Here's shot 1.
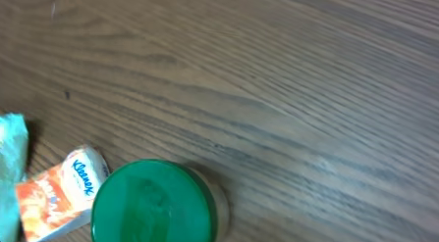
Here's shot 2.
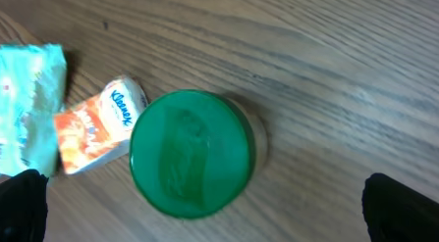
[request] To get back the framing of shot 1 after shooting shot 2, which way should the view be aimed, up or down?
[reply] Up.
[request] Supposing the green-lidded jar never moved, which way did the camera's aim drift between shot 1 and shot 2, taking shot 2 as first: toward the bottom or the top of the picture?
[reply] The top.
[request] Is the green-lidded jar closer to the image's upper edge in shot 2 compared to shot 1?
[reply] Yes.
